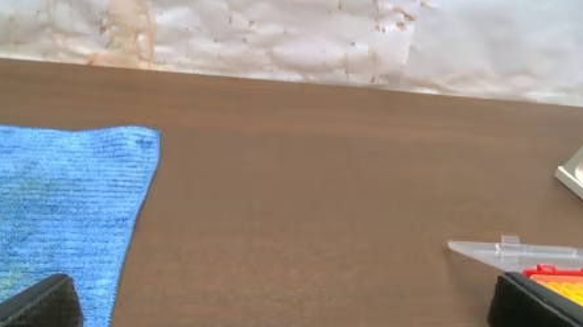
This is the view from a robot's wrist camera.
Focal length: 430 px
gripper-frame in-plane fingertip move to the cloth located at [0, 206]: Left 22.7 centimetres, then down 11.8 centimetres.
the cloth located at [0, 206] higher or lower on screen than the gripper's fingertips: Higher.
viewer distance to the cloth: 33.2 centimetres.
